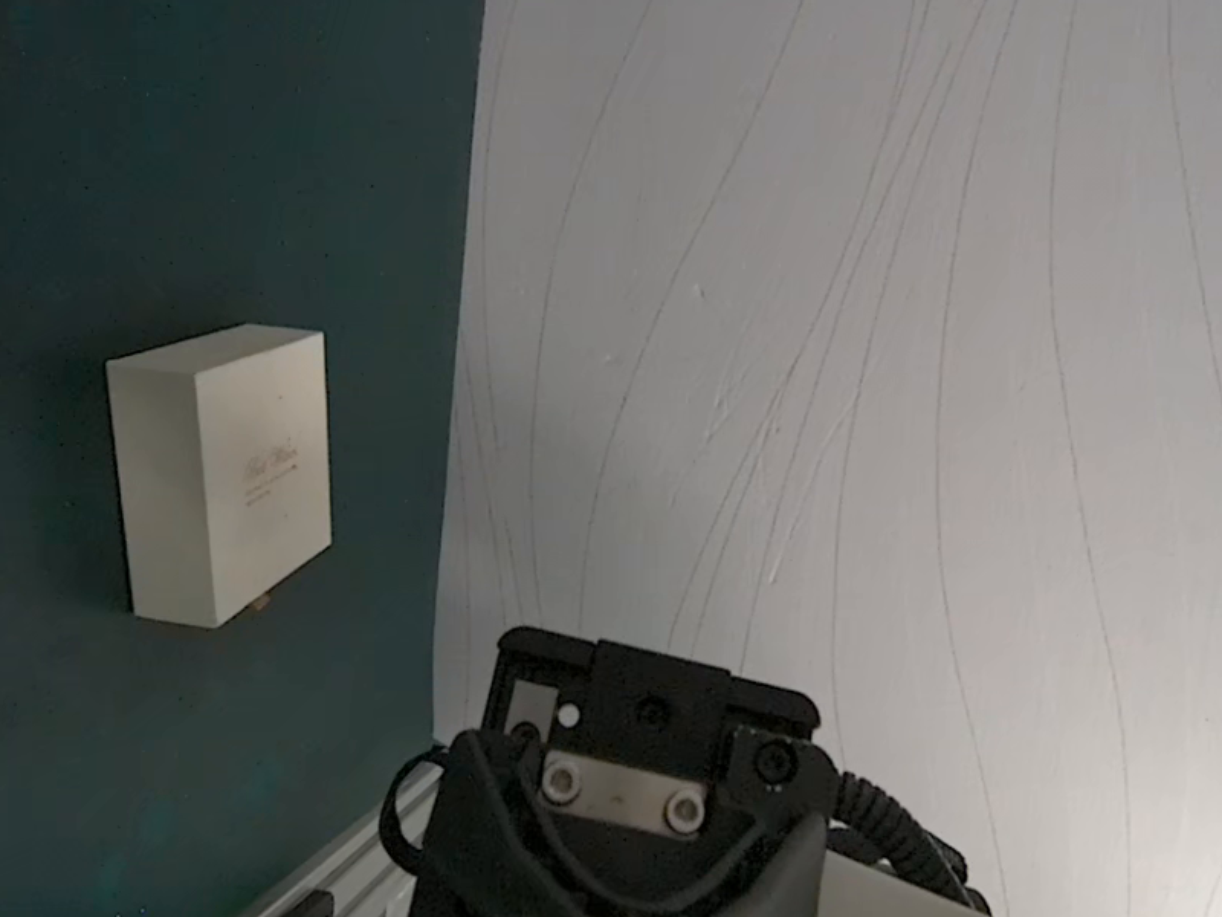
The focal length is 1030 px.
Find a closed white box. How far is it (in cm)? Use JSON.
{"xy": [226, 476], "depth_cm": 37.4}
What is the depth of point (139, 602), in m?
0.383
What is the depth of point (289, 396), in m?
0.409
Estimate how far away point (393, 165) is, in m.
0.550
